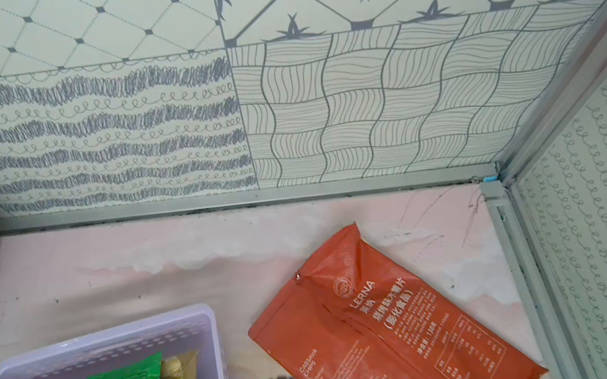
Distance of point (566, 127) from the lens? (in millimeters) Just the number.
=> 493
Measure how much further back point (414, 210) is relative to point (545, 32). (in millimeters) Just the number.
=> 162
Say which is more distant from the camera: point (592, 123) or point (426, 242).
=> point (426, 242)
